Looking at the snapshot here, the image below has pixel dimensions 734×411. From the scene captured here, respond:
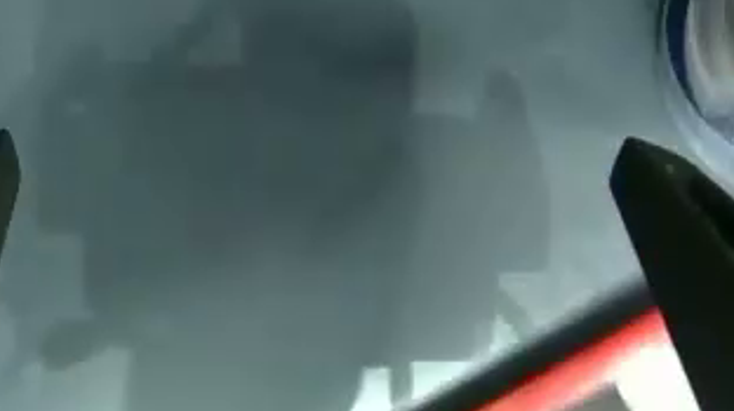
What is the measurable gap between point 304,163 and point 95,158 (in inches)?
1.96

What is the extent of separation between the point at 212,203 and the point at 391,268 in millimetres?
45

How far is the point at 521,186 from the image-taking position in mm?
186

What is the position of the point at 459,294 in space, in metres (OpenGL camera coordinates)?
(0.021, -0.021, -0.183)

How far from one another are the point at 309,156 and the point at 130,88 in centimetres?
4.6

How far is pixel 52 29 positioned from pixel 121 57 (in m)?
0.018

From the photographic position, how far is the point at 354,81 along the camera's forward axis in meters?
0.184

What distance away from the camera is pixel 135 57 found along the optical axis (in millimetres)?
179

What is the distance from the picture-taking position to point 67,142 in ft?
0.577

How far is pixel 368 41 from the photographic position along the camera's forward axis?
0.185 meters

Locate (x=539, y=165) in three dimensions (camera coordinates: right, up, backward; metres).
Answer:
(0.039, 0.009, -0.186)

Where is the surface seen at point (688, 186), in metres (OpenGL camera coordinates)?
(0.045, 0.003, -0.115)

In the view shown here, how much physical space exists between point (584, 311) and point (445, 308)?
0.032 meters

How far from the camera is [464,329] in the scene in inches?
7.19

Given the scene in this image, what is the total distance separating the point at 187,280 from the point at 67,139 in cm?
4.4

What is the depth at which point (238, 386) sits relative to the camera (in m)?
0.177

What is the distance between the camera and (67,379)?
0.173 meters

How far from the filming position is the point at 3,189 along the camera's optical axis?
4.61 inches
